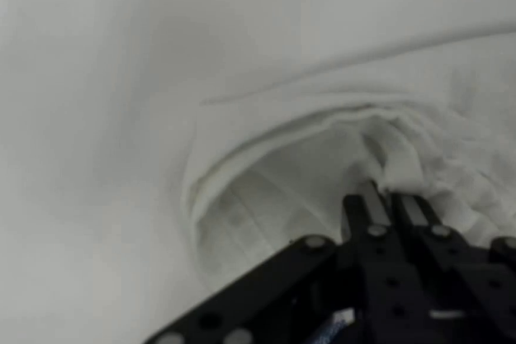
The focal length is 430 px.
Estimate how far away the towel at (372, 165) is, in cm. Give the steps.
Real size: about 14.6 cm
Endpoints: (182, 197), (513, 142)
Size in pixels = sqrt((513 - 182)^2 + (197 - 142)^2) = 336 px
Distance = focal length * real size / size in pixels = 430 * 14.6 / 336 = 18.7 cm
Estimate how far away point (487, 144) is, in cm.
17.9
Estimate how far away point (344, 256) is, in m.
0.125
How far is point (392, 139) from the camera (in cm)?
17.7
